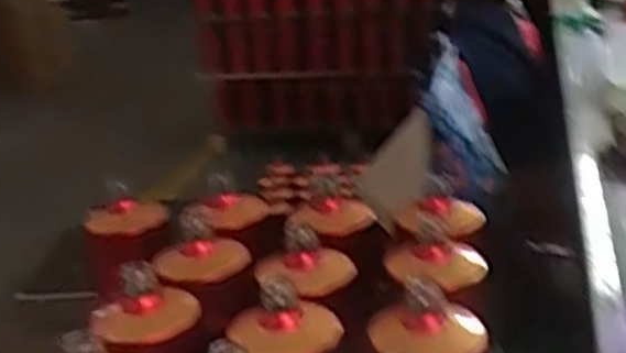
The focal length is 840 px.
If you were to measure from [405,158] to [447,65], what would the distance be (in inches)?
7.34

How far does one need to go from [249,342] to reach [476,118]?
0.906 m

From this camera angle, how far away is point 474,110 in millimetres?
1389

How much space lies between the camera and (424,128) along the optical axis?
1460 millimetres

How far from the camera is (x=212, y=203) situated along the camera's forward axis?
807 millimetres

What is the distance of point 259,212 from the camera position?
0.815 metres

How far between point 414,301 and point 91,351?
21.5 cm

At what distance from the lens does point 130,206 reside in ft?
2.673

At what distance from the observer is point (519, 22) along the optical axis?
1.670 metres

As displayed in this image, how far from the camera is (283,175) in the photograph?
2.041 m

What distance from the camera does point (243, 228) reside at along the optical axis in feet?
2.660

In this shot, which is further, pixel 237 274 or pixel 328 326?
pixel 237 274

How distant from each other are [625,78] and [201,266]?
90.4 cm

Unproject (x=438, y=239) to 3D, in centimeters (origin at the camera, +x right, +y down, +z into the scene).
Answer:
(10.2, 5.1, 67.9)

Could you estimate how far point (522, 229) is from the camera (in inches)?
68.99

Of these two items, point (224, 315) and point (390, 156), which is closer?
point (224, 315)

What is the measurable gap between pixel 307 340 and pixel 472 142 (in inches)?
34.84

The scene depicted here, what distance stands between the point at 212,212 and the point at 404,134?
2.422ft

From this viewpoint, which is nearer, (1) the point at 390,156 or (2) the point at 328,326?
(2) the point at 328,326

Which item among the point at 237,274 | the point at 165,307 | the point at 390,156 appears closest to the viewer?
the point at 165,307

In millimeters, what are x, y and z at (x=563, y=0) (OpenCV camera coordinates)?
(616, -432, 2050)

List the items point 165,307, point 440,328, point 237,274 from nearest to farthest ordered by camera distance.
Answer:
point 440,328, point 165,307, point 237,274

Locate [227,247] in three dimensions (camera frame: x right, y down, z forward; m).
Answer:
(-0.075, 0.062, 0.732)
